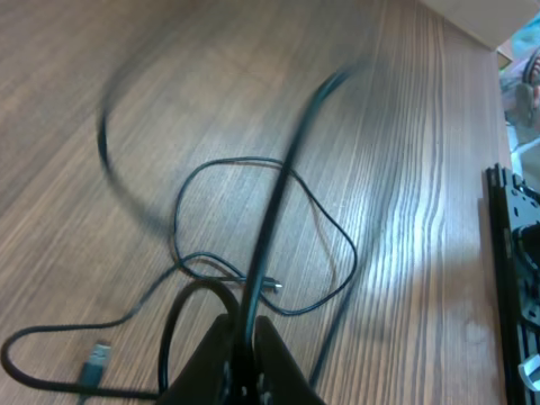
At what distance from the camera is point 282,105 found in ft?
1.484

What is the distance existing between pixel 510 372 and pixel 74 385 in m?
0.427

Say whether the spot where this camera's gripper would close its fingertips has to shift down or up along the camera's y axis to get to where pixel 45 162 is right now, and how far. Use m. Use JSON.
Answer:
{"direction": "up", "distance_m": 0.068}

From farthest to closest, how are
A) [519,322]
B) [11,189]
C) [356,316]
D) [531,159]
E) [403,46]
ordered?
[531,159] > [403,46] > [519,322] > [356,316] > [11,189]

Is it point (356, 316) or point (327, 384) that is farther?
point (356, 316)

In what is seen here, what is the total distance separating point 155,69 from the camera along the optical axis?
15.48 inches

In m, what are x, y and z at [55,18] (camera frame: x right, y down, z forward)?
(-0.226, -0.194, 0.368)

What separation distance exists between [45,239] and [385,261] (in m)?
0.330

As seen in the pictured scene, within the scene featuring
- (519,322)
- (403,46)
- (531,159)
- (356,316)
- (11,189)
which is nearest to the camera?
(11,189)

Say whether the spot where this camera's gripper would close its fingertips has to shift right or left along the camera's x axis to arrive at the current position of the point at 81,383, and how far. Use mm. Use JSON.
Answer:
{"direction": "left", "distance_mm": 122}

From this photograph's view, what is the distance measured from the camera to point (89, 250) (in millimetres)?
280

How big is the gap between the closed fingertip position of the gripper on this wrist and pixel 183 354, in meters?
0.208

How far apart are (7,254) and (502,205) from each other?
0.576m

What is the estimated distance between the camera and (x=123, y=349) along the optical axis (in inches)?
10.22

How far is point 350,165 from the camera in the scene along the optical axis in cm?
45.3

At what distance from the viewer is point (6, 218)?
264mm

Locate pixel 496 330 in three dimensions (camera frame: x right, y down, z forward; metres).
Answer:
(0.259, 0.147, 0.431)

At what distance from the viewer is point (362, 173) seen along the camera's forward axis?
45.5 cm

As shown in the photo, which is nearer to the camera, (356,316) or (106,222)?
(106,222)

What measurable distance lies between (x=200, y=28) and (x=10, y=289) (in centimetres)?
36.3

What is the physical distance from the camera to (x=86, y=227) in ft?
0.942

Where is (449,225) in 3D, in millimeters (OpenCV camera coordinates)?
(229, 30, 481)

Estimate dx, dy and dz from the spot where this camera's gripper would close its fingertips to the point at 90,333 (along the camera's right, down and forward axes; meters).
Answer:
(-0.123, 0.061, 0.160)

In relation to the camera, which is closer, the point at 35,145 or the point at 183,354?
the point at 183,354

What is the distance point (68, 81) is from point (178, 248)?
0.647 ft

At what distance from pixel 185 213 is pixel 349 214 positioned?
0.187 m

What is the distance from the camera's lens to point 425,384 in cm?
35.7
